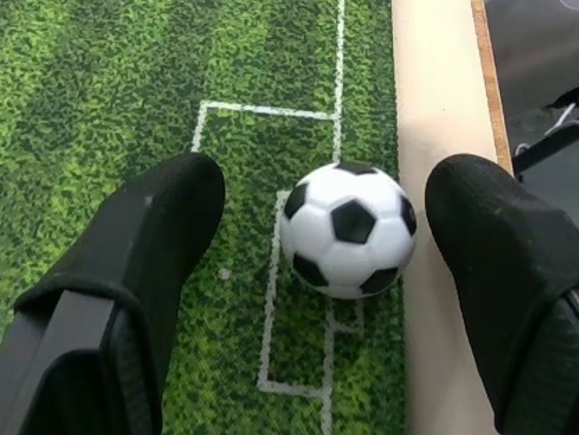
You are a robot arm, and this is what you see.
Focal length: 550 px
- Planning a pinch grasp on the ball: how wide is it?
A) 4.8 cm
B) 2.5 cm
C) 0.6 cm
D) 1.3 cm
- B
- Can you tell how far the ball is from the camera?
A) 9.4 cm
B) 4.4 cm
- A
